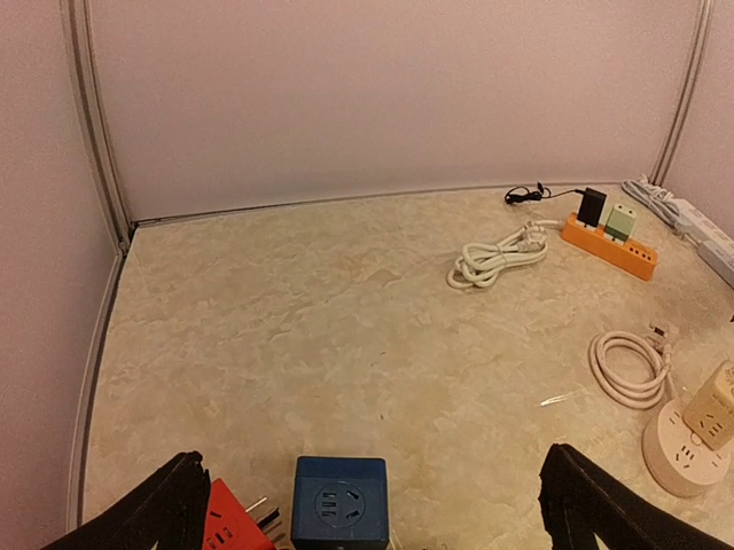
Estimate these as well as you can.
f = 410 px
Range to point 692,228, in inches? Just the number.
24
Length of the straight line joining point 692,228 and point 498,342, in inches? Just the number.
22
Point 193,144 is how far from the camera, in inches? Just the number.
21
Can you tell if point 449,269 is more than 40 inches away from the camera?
no
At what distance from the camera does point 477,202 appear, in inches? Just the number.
26
